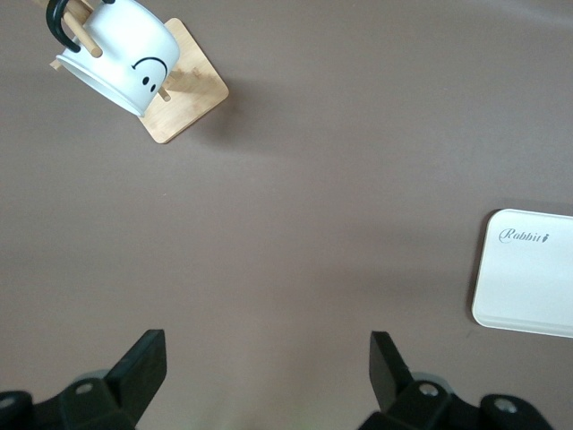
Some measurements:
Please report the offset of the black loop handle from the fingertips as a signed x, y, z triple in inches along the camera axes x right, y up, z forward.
(-7.8, 9.5, 5.5)
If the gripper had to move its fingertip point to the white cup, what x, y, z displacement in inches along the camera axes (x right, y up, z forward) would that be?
(-5.5, 9.1, 7.1)
